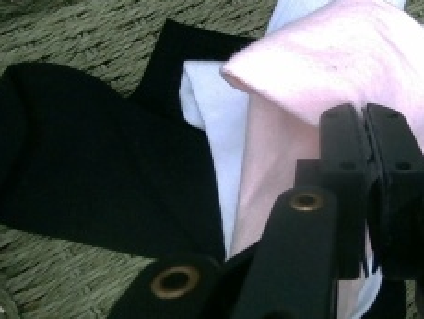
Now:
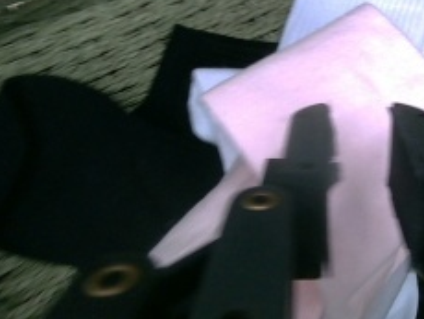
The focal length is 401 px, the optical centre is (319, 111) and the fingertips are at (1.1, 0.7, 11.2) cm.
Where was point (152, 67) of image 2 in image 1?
[144, 58]
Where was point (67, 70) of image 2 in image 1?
[63, 59]
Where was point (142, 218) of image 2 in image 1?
[135, 196]
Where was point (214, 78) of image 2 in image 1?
[202, 70]
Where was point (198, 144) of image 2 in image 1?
[188, 129]
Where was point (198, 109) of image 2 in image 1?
[187, 97]
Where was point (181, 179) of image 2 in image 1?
[172, 160]
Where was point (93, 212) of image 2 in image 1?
[88, 190]
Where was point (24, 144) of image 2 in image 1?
[25, 126]
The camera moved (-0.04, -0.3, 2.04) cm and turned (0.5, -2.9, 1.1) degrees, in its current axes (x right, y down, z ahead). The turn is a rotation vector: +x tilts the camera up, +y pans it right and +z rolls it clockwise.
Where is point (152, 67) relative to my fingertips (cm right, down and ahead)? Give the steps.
Match in image 1: (144, 58)
Lens distortion: small
Without the rotation = (144, 58) rotated by (-0.5, 2.9, -1.1) degrees = (167, 66)
Disparity in x = 167 − 152 = 15 px
Pixels from centre = 167 − 319 = -152 px
Depth = (focal length × move right − pixels from centre × move ahead) ÷ disparity = (401 × (-0.04) − (-152) × 2.04) ÷ 15 = (-16.04 − (-310.08)) ÷ 15 = 294.04 ÷ 15 = 19.6 cm
Right of the camera = (x − centre x) × depth ÷ focal length = (152 − 319) × 19.6 ÷ 401 = -8.2 cm
Down from the camera = (y − centre y) × depth ÷ focal length = (67 − 111) × 19.6 ÷ 401 = -2.2 cm
Offset = (right, down, depth) − fingertips = (-8.2, -2.2, 19.6) − (1.1, 0.7, 11.2) = (-9.3, -2.9, 8.4) cm
Between the fingers? no
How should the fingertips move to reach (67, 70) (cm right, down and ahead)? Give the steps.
Match in image 1: (63, 59)
Lens distortion: small
Without the rotation = (63, 59) rotated by (-0.5, 2.9, -1.1) degrees = (90, 69)
Disparity in x = 90 − 67 = 23 px
Pixels from centre = 90 − 319 = -229 px
Depth = (focal length × move right − pixels from centre × move ahead) ÷ disparity = (401 × (-0.04) − (-229) × 2.04) ÷ 23 = (-16.04 − (-467.16)) ÷ 23 = 451.12 ÷ 23 = 19.6 cm
Right of the camera = (x − centre x) × depth ÷ focal length = (67 − 319) × 19.6 ÷ 401 = -12.3 cm
Down from the camera = (y − centre y) × depth ÷ focal length = (70 − 111) × 19.6 ÷ 401 = -2.0 cm
Offset = (right, down, depth) − fingertips = (-12.3, -2.0, 19.6) − (1.1, 0.7, 11.2) = (-13.4, -2.7, 8.4) cm
Between the fingers? no
